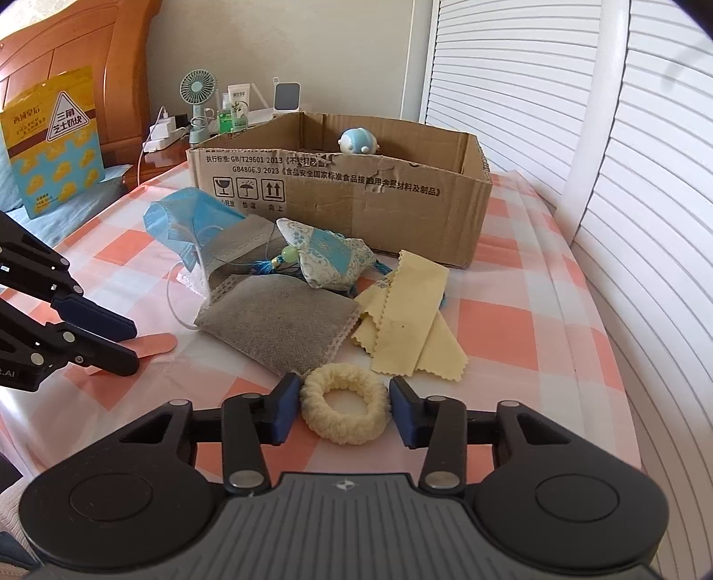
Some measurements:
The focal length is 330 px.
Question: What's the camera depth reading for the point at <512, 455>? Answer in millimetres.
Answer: About 60 mm.

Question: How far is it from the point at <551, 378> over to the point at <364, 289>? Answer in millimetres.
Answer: About 138 mm.

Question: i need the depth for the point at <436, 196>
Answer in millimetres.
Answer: About 221 mm.

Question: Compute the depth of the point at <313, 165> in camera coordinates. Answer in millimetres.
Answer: About 230 mm.

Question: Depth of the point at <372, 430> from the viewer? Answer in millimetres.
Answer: About 140 mm.

